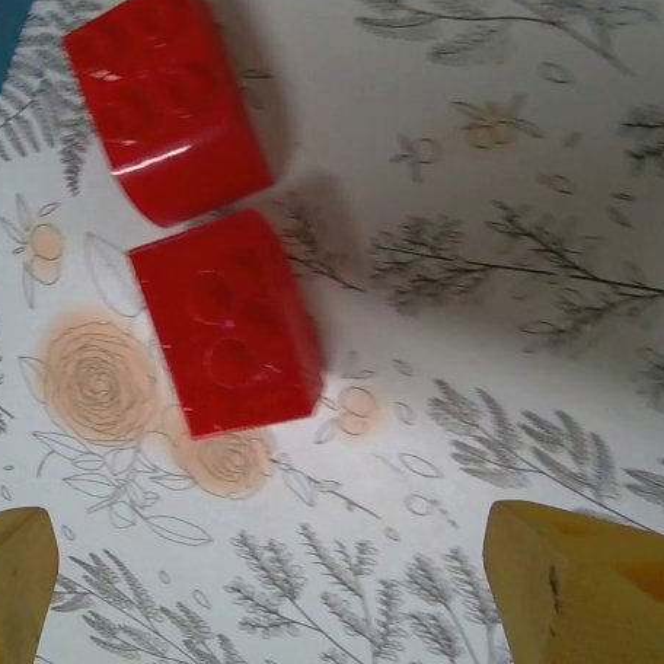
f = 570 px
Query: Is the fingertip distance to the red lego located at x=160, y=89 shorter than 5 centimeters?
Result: No.
